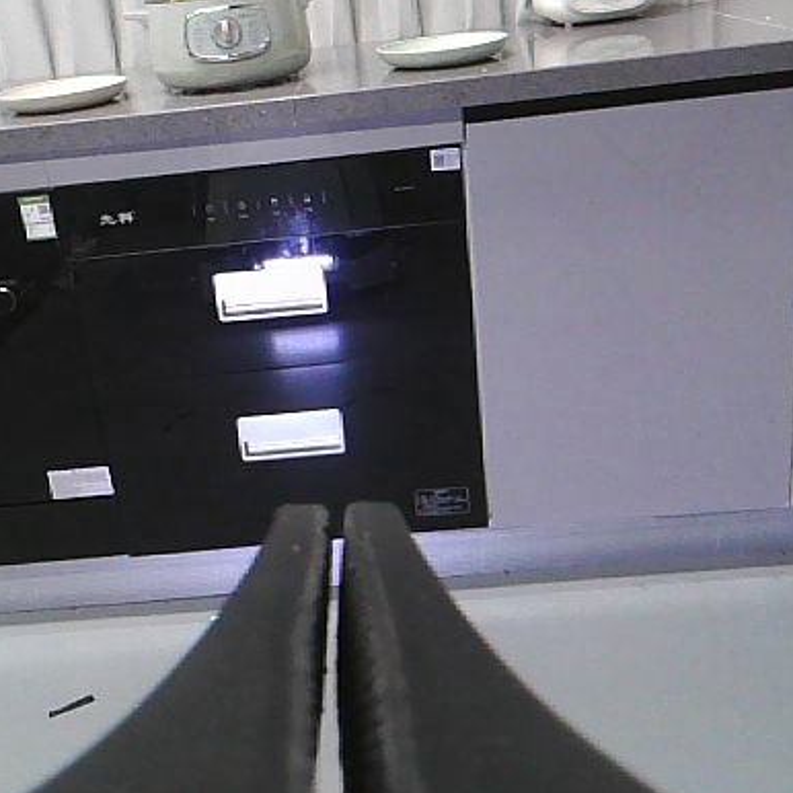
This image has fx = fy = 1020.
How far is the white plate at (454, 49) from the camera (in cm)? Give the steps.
Physical span ≈ 17.2 cm
Opposite edges: (383, 58), (504, 43)
Span in pixels = √((504 − 383)² + (58 − 43)²) = 122 px
Distance = focal length × physical span / span in pixels = 1020 × 17.2 / 122 = 143.8 cm
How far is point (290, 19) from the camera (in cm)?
148.3
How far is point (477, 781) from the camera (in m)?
0.065
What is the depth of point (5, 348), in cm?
153.2
